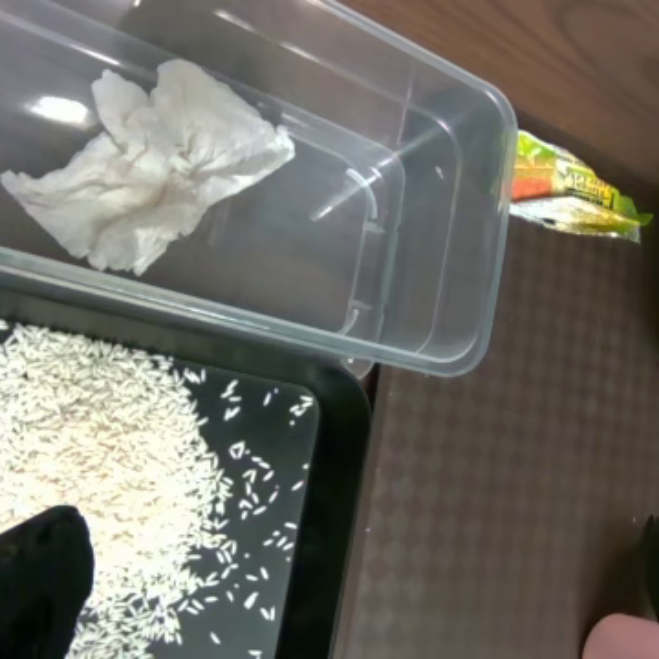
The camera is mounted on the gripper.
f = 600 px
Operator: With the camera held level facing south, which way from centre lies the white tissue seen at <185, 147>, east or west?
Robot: east
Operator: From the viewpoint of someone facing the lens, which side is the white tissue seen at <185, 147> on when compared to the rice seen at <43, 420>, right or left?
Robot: left
